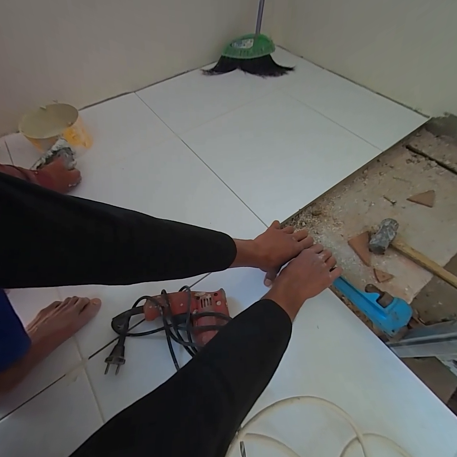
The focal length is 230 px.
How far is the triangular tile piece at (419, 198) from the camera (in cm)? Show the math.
Opposite edges: (407, 198), (433, 206)
Physical size ≈ 8.6 cm
Size in the image = √((433 − 407)² + (206 − 198)²) = 27 px
Distance from the camera = focal length × physical size / size in the image = 230 × 8.6 / 27 = 73.3 cm
